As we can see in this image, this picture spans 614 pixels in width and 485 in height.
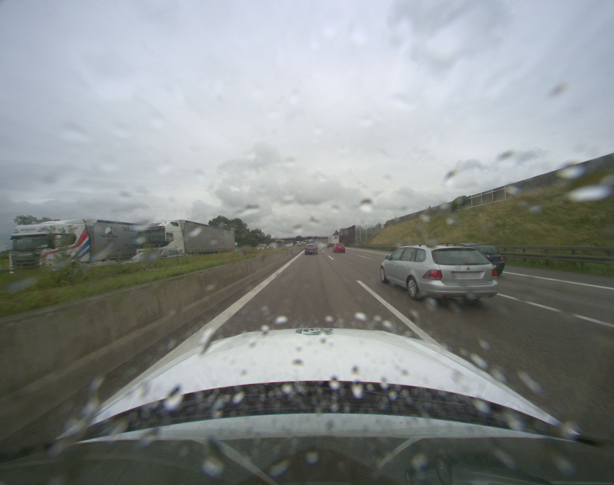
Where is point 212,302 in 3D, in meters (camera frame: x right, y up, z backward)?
(-2.43, -1.49, -5.65)

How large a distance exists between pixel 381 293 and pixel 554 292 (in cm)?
483

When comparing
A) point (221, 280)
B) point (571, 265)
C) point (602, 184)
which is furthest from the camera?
point (602, 184)

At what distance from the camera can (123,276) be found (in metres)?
4.66

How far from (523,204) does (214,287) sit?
102 feet

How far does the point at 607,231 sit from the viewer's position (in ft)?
44.8

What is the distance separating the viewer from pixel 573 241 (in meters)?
15.2

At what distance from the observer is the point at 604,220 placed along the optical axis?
1427cm

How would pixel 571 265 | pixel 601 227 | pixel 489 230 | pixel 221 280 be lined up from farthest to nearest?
pixel 489 230 → pixel 601 227 → pixel 571 265 → pixel 221 280

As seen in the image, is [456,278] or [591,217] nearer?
[456,278]

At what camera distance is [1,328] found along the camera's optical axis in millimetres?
1959

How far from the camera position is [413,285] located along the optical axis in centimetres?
600

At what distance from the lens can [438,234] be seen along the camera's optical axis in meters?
33.5

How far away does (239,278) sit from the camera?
314 inches

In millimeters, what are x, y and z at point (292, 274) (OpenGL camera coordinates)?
(-899, -1601, -11293)

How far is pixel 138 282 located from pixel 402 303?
5.46 metres

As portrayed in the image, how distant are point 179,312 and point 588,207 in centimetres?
2611

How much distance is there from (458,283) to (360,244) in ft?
202

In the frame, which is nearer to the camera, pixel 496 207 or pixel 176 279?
pixel 176 279

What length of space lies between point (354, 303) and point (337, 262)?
11.6 meters

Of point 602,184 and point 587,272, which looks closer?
point 587,272

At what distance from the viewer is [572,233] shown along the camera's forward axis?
1542 cm

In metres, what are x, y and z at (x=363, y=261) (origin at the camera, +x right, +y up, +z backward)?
(4.04, -1.58, -17.98)
